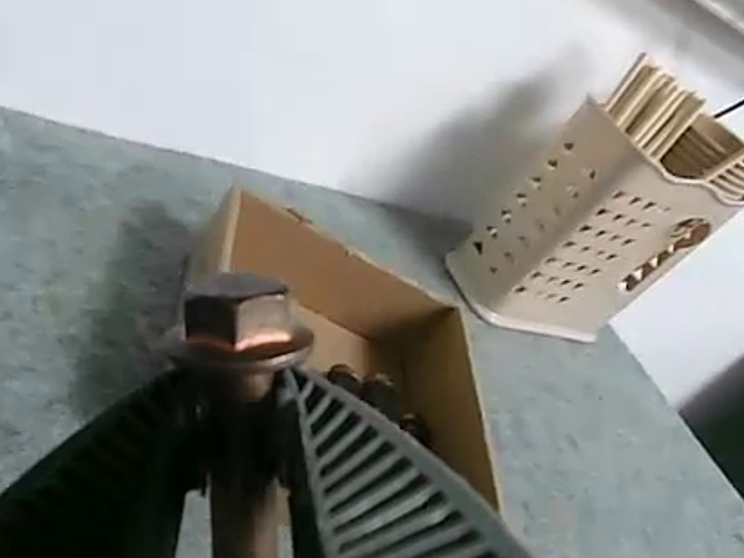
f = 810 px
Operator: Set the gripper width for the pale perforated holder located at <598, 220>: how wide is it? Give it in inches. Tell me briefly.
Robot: Around 6.1 inches across.
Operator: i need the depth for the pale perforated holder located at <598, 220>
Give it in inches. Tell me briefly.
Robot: That's 20.9 inches.
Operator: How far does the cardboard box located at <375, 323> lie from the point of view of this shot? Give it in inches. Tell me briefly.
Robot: I'd estimate 18.7 inches.
